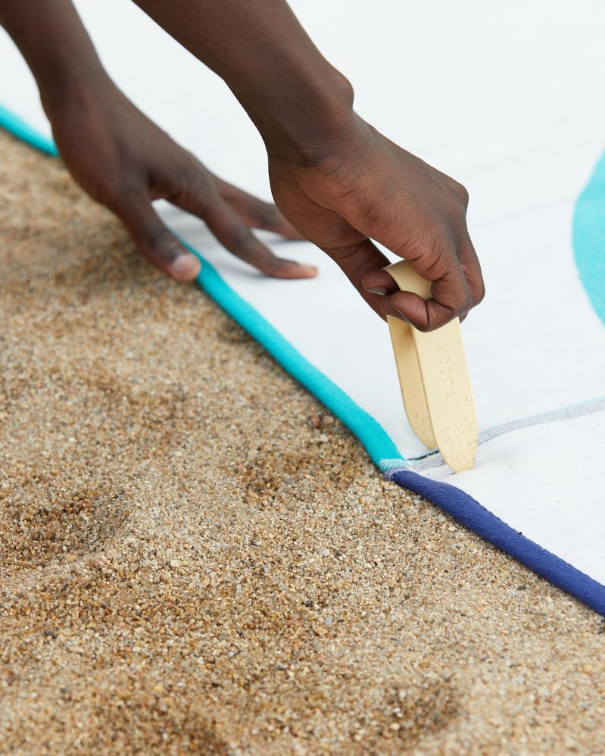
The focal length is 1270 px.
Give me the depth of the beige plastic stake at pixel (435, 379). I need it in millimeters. 747
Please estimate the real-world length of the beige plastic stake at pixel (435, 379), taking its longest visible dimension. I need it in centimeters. 13.0
